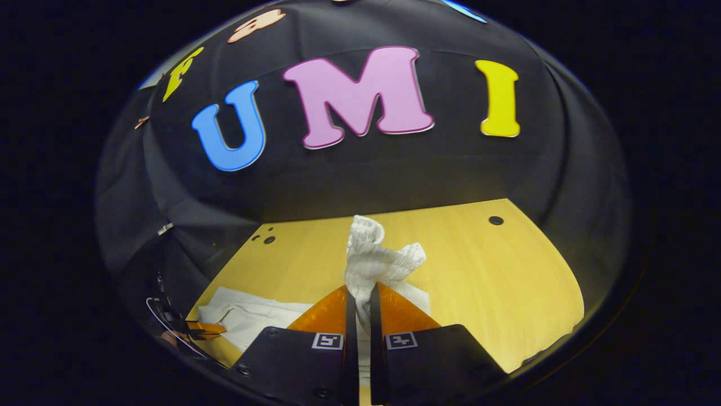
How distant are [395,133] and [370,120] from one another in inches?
3.19

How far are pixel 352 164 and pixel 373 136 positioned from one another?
122 mm

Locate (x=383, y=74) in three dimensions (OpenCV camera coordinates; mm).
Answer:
(56, -387, 339)

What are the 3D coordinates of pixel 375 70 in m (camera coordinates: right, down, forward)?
(0.035, -0.395, 0.332)

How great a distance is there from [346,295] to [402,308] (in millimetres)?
44

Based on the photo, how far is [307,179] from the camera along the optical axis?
1.939 feet

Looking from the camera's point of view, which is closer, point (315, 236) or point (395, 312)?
point (395, 312)

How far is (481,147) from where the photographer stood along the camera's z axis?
18.33 inches

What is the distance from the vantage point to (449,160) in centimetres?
51.5

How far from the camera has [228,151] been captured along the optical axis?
1.582ft

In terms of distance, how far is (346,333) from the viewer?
0.072m

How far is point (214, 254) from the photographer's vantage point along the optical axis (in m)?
0.724

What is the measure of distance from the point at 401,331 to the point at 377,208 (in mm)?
608

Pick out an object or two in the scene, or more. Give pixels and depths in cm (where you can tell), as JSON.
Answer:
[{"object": "gathered elastic waist", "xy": [374, 254]}, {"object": "table", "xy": [495, 270], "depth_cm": 32.8}]

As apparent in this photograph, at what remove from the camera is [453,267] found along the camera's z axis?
386 millimetres

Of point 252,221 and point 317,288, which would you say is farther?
point 252,221

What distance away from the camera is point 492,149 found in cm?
46.2

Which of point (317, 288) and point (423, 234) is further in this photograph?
point (423, 234)
